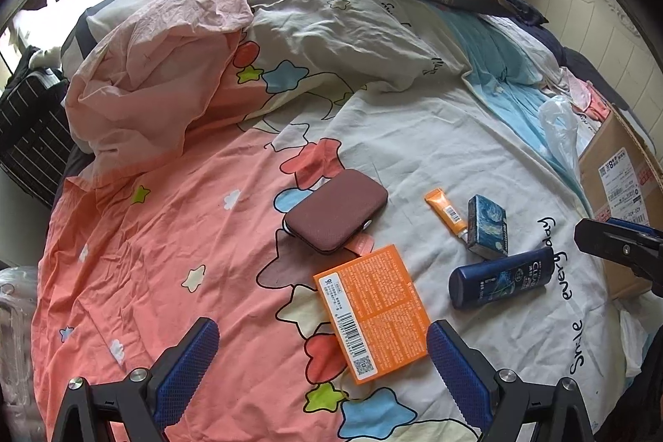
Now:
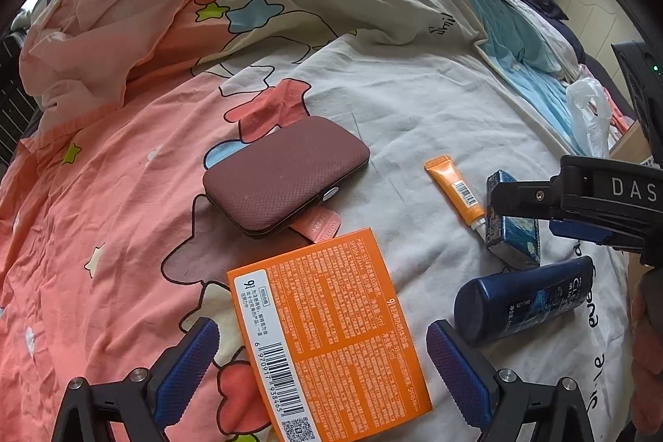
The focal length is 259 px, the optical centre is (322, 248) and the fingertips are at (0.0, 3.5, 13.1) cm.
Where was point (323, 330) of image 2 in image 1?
[373, 302]
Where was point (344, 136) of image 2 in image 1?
[371, 184]
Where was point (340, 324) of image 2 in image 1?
[382, 299]
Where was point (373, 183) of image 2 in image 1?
[391, 214]
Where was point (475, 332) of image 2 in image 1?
[460, 301]
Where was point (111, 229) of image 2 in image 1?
[210, 255]
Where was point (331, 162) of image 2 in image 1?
[365, 203]
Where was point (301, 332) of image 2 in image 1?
[361, 305]
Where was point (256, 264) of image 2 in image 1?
[331, 270]
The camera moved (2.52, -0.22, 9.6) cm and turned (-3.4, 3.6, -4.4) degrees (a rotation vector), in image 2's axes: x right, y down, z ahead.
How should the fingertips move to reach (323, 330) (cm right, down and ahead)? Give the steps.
Same point in image 1: (373, 302)
Lens distortion: small
Corrected for the turn = (373, 302) rotated by (3.4, -3.6, 4.4) degrees = (352, 289)
Shift in y = 289 - 330 = -41 px
Pixels from centre = 289 - 248 = 41 px
Depth = (focal length * move down - pixels from centre * move ahead) / shift = (259 * (-0.22) - 41 * 9.6) / (-41) = (-56.98 - 393.6) / (-41) = -450.58 / (-41) = 11.0 cm
Right of the camera = (x - centre x) * depth / focal length = (323 - 322) * 11.0 / 259 = 0.0 cm
Down from the camera = (y - centre y) * depth / focal length = (330 - 248) * 11.0 / 259 = 3.5 cm
From the fingertips = (right, down, depth) - fingertips = (0.0, 3.5, 11.0) - (0.0, 3.5, 13.1) = (0.0, 0.0, -2.1) cm
Would closing now pinch that exact spot? yes
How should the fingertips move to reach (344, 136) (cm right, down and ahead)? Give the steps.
Same point in image 1: (371, 184)
Lens distortion: too large to triangulate
Estimated depth: about 17.1 cm
Right of the camera: about 1.5 cm
Down from the camera: about -7.9 cm
From the fingertips = (right, down, depth) - fingertips = (1.5, -7.9, 17.1) - (0.0, 3.5, 13.1) = (1.5, -11.4, 4.0) cm
Would closing now pinch that exact spot? no
